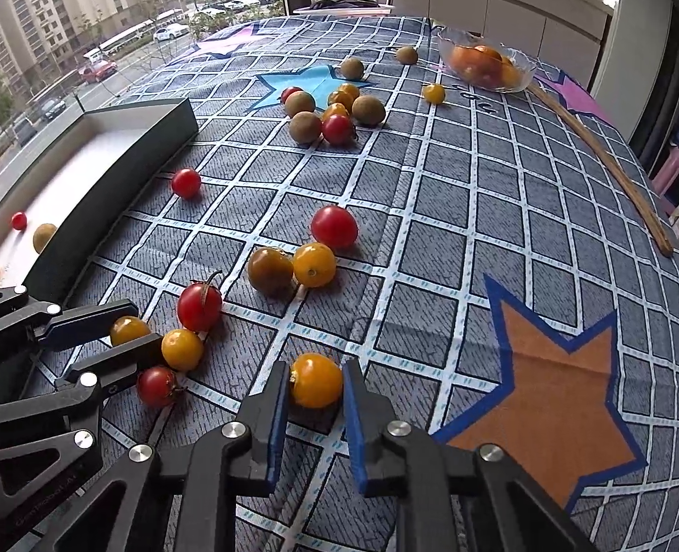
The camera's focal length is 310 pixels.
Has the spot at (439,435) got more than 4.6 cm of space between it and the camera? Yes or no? Yes.
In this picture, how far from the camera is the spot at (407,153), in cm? Roughly 21 cm.
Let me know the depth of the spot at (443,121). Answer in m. Approximately 0.24 m.
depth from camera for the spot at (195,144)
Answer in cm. 23 cm.
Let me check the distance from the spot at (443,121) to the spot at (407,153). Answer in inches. Roughly 3 in.
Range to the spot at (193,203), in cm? It's 19 cm away.
